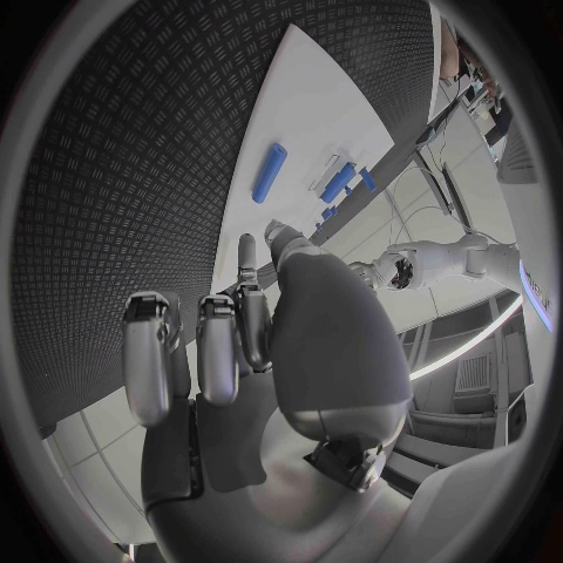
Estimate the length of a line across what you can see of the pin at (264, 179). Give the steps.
Physical size ≈ 4.6 cm
Endpoints: (254, 200), (281, 146)
Apparent size = sqrt((281 - 254)^2 + (200 - 146)^2) = 60 px
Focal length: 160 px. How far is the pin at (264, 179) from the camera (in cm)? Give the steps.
Depth = focal length * physical size / apparent size = 160 * 4.6 / 60 = 12.3 cm
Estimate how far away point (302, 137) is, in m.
0.121
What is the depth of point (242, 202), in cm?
14.8
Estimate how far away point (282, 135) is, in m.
0.107
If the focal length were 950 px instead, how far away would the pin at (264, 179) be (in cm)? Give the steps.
Depth = focal length * physical size / apparent size = 950 * 4.6 / 60 = 72.8 cm
